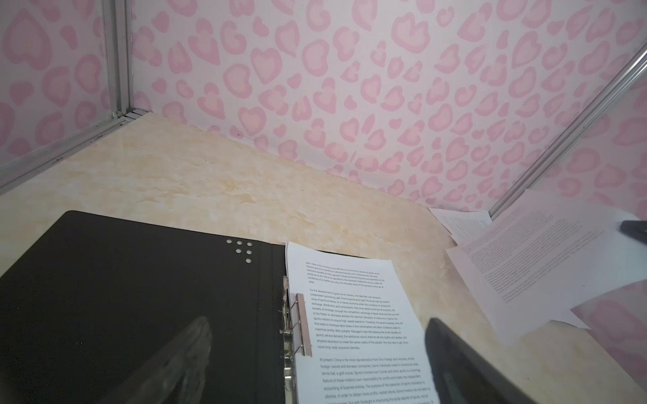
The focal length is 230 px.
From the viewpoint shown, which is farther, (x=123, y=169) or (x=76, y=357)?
(x=123, y=169)

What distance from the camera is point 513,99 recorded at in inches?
25.23

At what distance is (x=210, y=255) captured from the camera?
304 mm

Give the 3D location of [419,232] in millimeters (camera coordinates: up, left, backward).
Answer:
(-75, -276, -599)

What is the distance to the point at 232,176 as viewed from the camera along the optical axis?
0.466 meters

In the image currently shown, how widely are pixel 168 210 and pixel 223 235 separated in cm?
8.8

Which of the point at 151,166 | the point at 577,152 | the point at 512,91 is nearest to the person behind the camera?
the point at 151,166

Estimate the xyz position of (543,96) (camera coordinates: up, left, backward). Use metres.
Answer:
(0.280, -0.652, -0.643)

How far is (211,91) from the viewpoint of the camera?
559 millimetres

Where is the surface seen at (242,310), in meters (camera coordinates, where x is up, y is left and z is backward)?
(-0.119, 0.085, -0.264)

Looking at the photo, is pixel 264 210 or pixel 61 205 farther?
pixel 264 210

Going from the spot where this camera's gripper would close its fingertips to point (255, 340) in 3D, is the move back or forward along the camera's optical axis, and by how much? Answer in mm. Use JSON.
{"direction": "forward", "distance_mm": 150}

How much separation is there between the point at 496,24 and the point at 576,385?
71.5cm

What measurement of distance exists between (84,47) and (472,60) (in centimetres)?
85.8

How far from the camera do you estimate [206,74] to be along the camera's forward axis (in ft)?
1.767

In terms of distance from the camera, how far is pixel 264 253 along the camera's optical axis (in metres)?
0.342

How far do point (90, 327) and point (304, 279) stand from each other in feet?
0.739

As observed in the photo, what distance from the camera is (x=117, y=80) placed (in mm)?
503

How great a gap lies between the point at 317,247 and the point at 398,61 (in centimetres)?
48.4

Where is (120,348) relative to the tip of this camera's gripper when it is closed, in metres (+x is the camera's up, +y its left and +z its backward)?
(-0.070, 0.170, -0.104)

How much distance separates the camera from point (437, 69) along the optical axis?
22.97 inches

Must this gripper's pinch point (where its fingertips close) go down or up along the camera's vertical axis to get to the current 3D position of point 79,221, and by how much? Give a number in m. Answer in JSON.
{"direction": "up", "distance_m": 0.029}

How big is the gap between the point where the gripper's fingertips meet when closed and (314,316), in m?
0.216

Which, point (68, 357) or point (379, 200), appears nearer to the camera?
point (68, 357)

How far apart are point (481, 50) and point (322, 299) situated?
0.686m

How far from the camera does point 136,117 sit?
534 millimetres

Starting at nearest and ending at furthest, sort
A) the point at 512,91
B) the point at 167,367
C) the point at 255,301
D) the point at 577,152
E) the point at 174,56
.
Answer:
1. the point at 167,367
2. the point at 255,301
3. the point at 174,56
4. the point at 512,91
5. the point at 577,152
